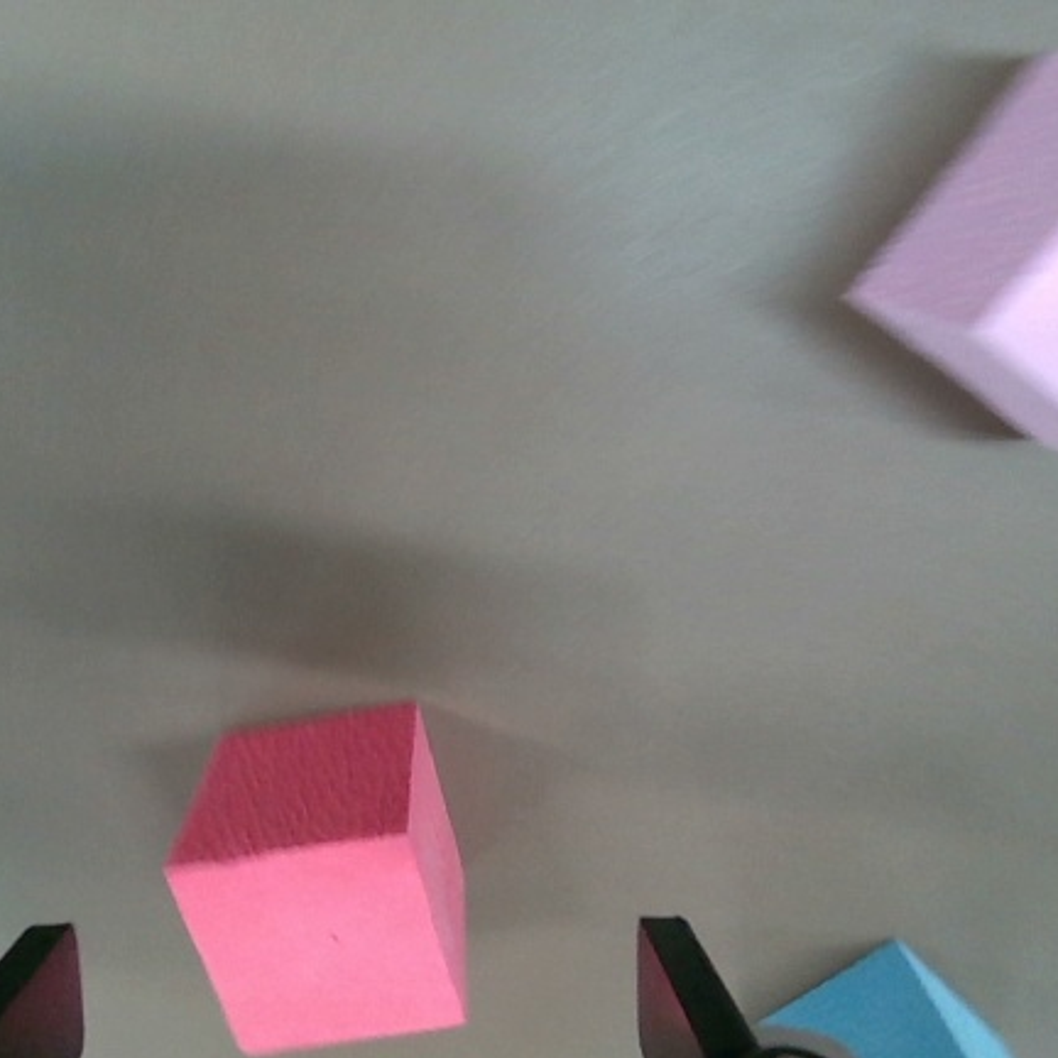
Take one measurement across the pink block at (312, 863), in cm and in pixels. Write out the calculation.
Physical size ≈ 8.5 cm
Edges: (289, 722), (343, 1041)
Size in the image = √((343 - 289)² + (1041 - 722)²) = 324 px
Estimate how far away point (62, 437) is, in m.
0.24
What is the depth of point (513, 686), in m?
0.27
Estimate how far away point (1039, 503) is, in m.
0.24
